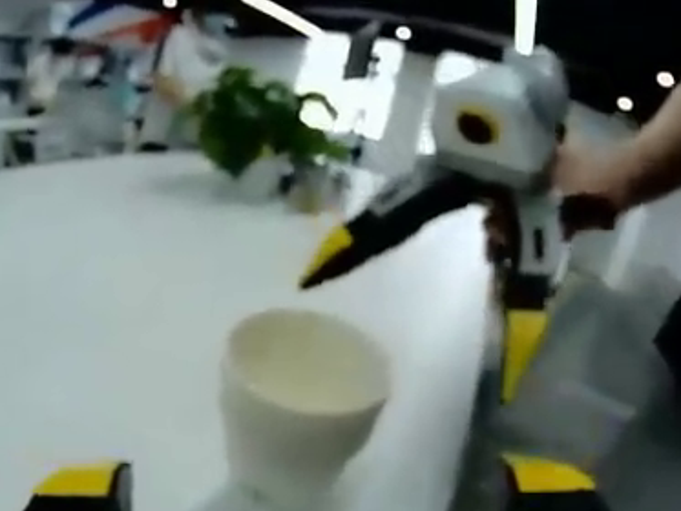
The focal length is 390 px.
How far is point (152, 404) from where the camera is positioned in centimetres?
23.9

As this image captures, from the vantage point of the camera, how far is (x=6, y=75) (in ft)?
9.64

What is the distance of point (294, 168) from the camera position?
2.854 feet

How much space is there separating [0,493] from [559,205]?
38.5cm

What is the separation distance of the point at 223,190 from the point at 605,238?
4.86 m

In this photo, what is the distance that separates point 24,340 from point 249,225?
46.6cm

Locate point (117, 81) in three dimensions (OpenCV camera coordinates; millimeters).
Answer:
(-2725, -2313, 3995)

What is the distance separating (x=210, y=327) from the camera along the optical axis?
35.1 centimetres

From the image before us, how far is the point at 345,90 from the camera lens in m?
5.28

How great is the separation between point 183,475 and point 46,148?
2.71 m

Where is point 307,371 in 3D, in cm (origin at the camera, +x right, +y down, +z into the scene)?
(-1.5, 5.3, 17.3)

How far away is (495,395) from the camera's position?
1.187ft

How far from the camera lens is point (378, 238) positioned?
0.25 meters

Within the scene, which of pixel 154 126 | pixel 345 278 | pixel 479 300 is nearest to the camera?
pixel 345 278

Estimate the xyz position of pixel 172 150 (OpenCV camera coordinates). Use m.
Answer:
(-0.657, -0.435, 1.416)

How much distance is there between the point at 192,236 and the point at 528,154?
1.645 feet

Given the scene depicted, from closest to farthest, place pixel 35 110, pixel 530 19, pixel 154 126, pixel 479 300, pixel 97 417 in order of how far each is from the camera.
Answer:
pixel 97 417, pixel 479 300, pixel 154 126, pixel 530 19, pixel 35 110

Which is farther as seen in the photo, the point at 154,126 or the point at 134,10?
the point at 134,10

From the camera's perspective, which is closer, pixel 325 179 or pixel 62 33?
pixel 325 179

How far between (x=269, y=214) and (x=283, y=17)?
541.5 centimetres

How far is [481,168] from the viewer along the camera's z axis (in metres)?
0.23

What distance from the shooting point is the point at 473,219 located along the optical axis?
1.44 meters

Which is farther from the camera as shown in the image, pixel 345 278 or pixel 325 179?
pixel 325 179
